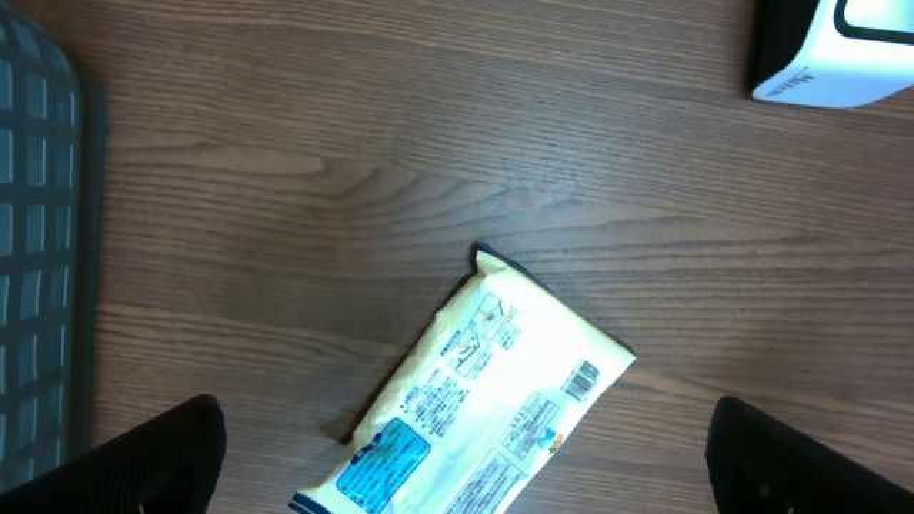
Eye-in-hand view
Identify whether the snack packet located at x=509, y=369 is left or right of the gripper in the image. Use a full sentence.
The lateral correction needed for the snack packet located at x=509, y=369 is to the right.
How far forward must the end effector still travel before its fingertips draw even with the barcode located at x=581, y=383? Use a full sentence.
The gripper's remaining advance to be level with the barcode located at x=581, y=383 is 0.17 m.
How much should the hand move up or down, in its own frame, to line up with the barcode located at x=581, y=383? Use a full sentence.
In gripper coordinates, the vertical correction needed to align with the barcode located at x=581, y=383 is 0.14 m down.
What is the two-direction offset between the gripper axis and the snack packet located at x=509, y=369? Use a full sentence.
To line the gripper up with the snack packet located at x=509, y=369 in its own frame, it should move 0.03 m to the right and 0.14 m down.
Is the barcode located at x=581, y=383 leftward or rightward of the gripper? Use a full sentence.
To reach the barcode located at x=581, y=383, the hand has to go right.
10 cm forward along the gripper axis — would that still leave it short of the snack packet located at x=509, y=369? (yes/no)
yes
